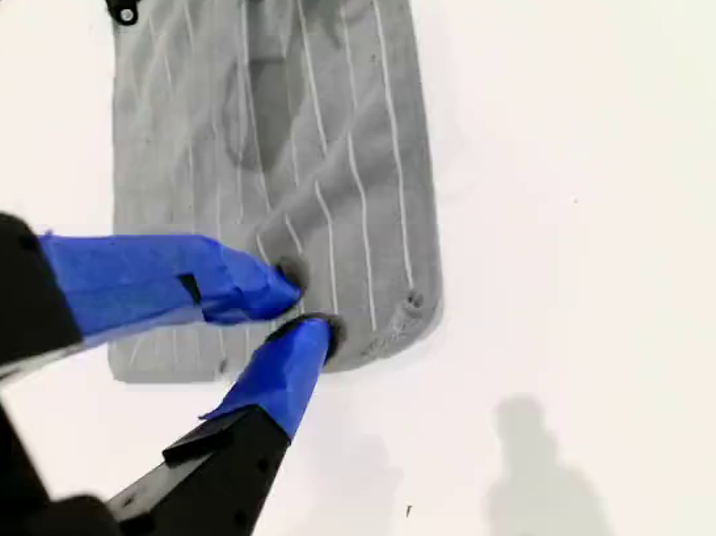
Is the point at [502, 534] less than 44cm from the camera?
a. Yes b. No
a.

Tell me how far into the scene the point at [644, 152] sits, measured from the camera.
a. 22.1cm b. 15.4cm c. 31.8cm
a.

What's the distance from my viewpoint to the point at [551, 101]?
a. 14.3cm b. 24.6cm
b.

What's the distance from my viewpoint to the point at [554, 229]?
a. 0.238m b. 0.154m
a.

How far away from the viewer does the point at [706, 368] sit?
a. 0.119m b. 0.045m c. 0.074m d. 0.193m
d.

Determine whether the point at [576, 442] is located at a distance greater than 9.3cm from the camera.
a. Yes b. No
a.

